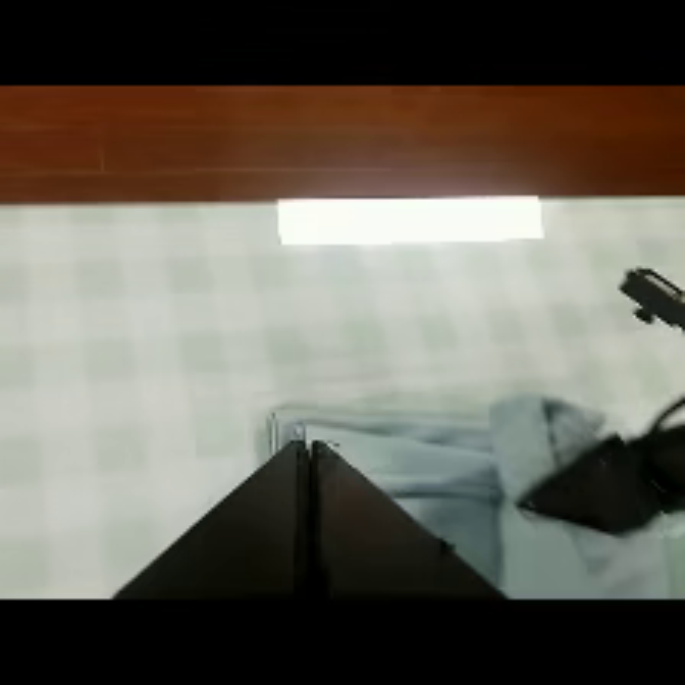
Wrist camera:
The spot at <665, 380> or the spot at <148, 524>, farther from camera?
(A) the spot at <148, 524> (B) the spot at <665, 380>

B

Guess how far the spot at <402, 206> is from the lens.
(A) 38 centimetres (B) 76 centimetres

B

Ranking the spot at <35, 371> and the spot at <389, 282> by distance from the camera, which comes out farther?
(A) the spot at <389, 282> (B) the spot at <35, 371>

A

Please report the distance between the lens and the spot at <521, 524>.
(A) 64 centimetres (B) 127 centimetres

A

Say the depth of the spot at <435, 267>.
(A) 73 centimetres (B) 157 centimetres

A

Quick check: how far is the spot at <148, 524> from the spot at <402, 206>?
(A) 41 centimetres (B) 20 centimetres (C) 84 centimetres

A

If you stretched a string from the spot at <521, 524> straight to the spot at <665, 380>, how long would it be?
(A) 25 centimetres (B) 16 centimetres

A

